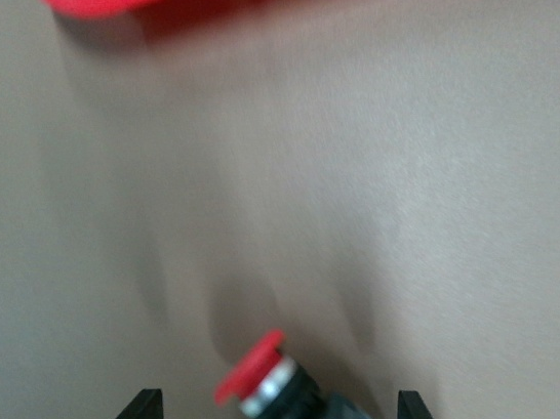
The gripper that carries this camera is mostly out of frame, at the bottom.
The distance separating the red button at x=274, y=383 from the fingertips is 0.024m.
